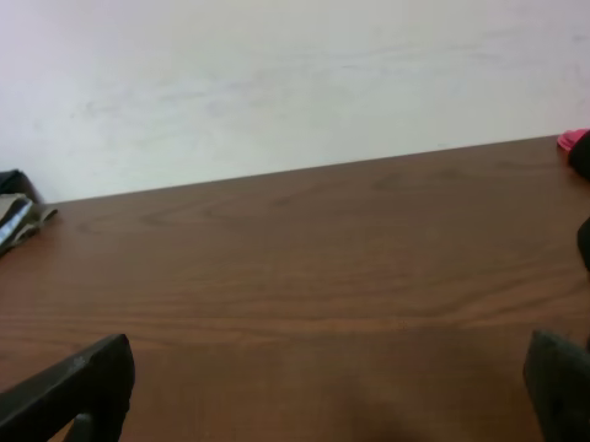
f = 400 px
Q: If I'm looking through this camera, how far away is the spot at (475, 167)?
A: 50.8 centimeters
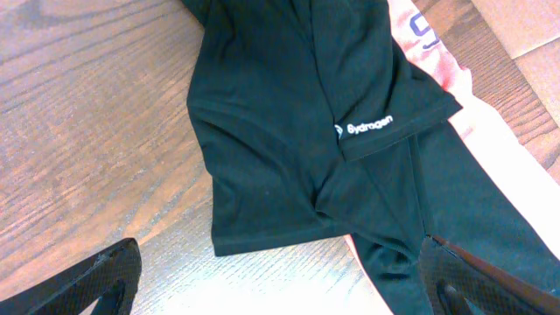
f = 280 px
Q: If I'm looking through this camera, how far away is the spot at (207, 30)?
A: 31.1 centimeters
